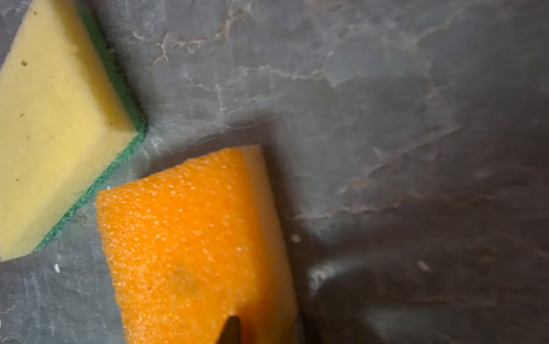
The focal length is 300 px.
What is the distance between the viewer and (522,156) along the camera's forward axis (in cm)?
7.5

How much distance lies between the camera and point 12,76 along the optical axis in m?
0.137

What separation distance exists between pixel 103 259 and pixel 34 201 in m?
0.042

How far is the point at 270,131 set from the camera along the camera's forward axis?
0.103 metres

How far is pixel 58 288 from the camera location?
0.175 m

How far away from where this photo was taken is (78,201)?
0.479 feet

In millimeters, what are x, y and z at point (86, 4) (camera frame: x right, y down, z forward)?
(-91, -76, 139)

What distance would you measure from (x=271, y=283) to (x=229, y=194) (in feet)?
0.089

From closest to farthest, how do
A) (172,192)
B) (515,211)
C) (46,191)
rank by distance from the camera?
(515,211), (172,192), (46,191)

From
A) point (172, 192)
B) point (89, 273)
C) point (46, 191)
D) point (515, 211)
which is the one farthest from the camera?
point (89, 273)

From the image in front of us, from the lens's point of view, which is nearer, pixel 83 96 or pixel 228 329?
pixel 228 329

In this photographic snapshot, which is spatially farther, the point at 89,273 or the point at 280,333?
the point at 89,273

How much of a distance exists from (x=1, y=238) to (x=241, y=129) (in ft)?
0.491

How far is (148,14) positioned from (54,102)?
2.08 inches

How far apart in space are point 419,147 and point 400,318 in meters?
0.047

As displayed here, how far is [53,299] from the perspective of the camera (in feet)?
0.585

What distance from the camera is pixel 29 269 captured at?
0.618 ft

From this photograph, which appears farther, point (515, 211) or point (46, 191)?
point (46, 191)

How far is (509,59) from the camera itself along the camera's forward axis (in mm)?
74

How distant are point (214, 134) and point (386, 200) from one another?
0.211 ft

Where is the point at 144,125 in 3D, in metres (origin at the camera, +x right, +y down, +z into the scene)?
(-0.058, -0.019, 0.130)

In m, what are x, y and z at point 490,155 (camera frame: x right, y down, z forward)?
(0.054, -0.004, 0.077)

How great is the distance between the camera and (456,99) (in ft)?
0.260
